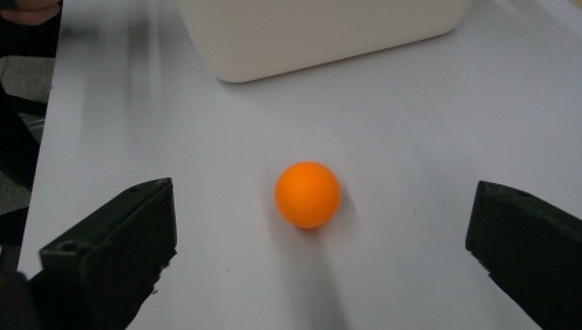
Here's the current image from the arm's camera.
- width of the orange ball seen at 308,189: 3.8 cm.
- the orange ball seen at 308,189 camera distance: 16.7 cm.
